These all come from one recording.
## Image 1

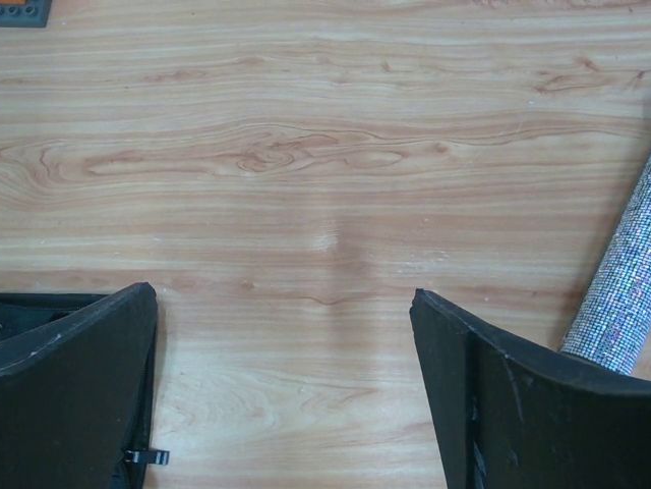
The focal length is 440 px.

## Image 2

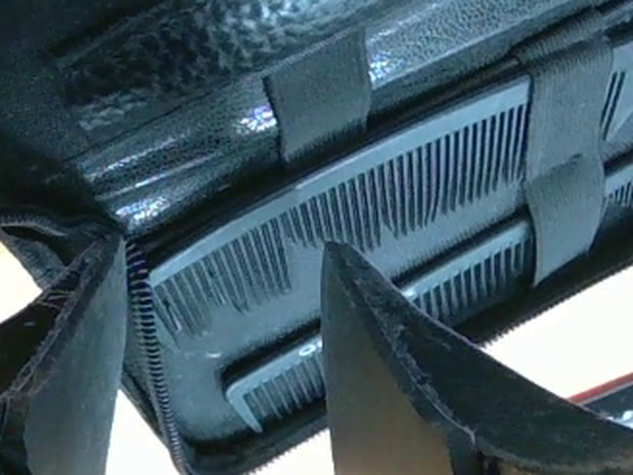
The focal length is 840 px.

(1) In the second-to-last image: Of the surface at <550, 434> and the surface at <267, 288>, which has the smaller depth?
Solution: the surface at <550, 434>
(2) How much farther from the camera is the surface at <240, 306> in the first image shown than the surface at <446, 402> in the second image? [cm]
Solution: 23.8 cm
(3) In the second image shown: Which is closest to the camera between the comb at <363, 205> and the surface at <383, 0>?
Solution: the surface at <383, 0>
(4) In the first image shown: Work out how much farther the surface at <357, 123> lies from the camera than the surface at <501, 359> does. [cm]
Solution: 26.7 cm
